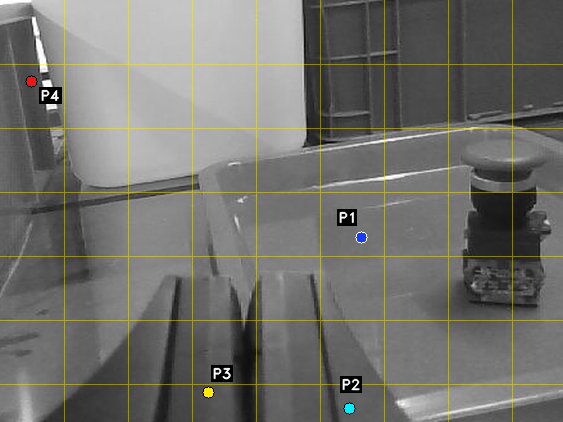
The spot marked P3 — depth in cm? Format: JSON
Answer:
{"estimate_cm": 8.0}
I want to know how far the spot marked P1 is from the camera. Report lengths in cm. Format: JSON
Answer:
{"estimate_cm": 41.4}
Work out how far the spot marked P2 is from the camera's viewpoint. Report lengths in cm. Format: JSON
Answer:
{"estimate_cm": 7.8}
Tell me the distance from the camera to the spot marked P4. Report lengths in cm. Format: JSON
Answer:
{"estimate_cm": 51.9}
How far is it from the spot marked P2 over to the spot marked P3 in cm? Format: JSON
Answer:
{"estimate_cm": 1.7}
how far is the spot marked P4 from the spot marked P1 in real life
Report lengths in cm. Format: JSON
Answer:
{"estimate_cm": 31.1}
